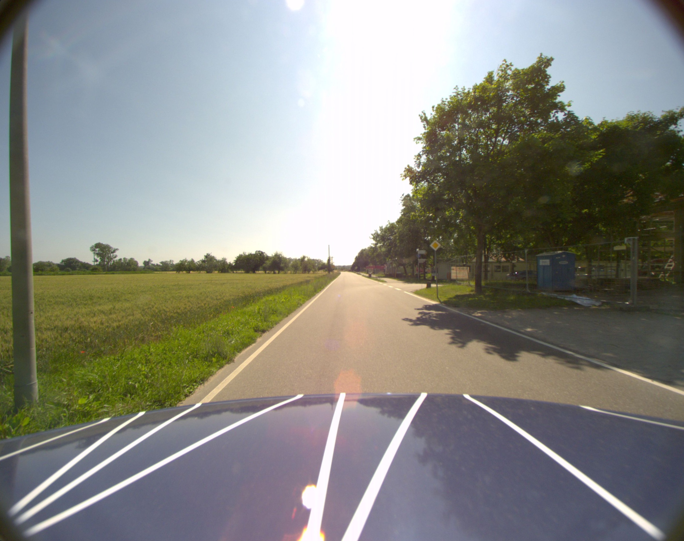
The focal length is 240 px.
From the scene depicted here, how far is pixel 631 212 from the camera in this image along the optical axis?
1040 cm

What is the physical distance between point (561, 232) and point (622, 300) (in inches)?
203

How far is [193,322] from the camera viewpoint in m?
6.80

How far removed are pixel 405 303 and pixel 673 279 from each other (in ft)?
56.1

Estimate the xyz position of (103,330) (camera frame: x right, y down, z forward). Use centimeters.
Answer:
(-481, 115, 481)

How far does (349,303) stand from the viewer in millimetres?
12258

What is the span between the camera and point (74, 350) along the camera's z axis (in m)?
3.87

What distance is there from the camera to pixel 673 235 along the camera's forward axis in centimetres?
1373

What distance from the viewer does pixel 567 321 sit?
6.80m

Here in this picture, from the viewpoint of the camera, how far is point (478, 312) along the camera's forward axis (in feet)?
29.1

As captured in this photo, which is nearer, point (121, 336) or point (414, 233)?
point (121, 336)

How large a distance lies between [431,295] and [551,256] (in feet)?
21.7

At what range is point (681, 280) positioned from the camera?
14095 mm

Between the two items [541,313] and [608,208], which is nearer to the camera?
[541,313]

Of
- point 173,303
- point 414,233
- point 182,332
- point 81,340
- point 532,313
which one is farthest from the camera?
point 414,233

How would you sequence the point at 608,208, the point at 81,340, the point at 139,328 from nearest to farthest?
the point at 81,340 → the point at 139,328 → the point at 608,208

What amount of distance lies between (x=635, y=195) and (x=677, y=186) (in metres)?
1.98

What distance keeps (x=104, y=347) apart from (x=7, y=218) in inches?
109

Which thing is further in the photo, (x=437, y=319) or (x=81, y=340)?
(x=437, y=319)

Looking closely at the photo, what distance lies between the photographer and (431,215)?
1229 cm

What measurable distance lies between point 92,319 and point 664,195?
73.0 ft

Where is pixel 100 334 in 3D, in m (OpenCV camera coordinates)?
(-4.80, 1.21, 4.74)

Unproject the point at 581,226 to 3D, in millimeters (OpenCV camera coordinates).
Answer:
(12920, -2533, 13049)
